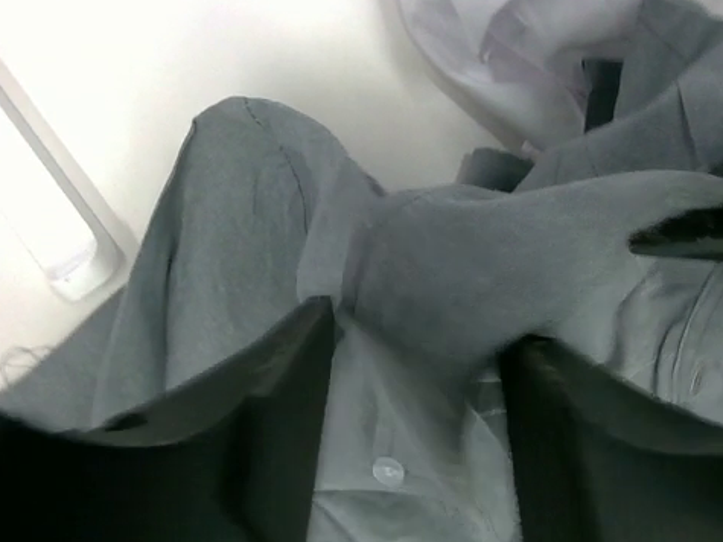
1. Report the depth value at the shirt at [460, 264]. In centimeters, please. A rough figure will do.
13
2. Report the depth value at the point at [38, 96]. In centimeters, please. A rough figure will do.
32
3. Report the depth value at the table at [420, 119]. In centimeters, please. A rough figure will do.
33
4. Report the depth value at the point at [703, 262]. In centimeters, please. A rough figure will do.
20
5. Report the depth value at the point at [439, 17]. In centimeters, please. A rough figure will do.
30
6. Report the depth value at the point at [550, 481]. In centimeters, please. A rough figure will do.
9
